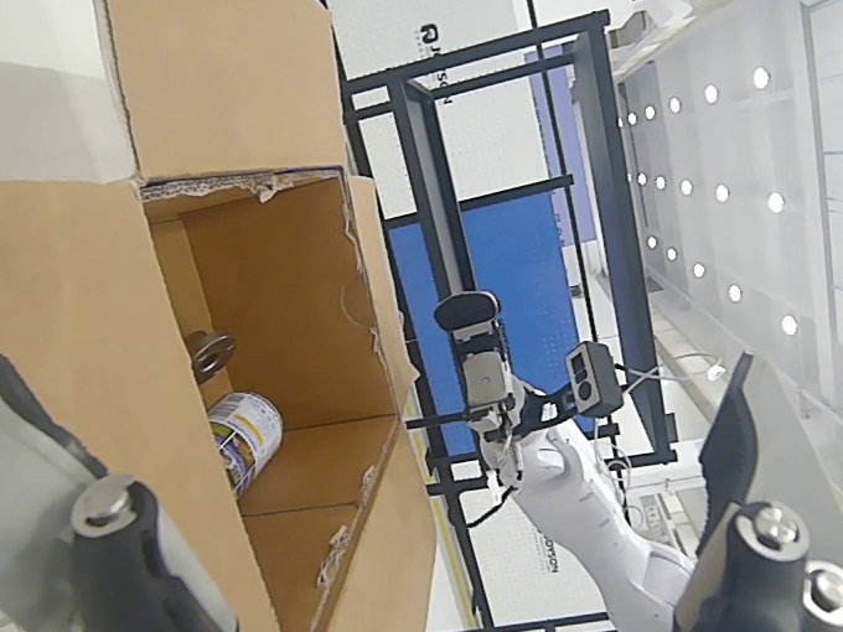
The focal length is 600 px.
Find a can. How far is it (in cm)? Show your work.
Pixel: (246, 426)
Opposite edges: (234, 392), (262, 467)
Size in pixels = √((262 - 234)² + (467 - 392)²) = 80 px
True size ≈ 6.5 cm
Distance from the camera = focal length × true size / size in pixels = 600 × 6.5 / 80 = 48.8 cm
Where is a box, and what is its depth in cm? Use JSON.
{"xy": [241, 227], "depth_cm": 51.8}
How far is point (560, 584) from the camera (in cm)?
328.7
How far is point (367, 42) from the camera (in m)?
2.985
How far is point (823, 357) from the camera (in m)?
5.289
